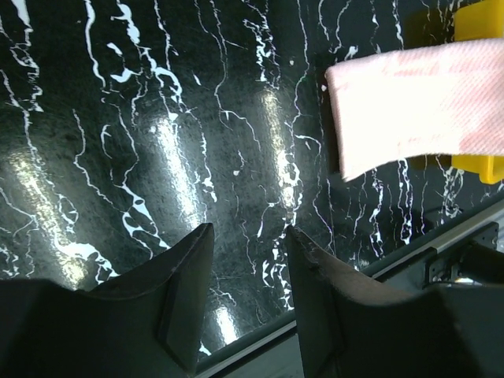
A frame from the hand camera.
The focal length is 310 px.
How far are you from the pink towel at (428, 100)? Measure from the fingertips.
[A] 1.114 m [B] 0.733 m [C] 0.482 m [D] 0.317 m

D

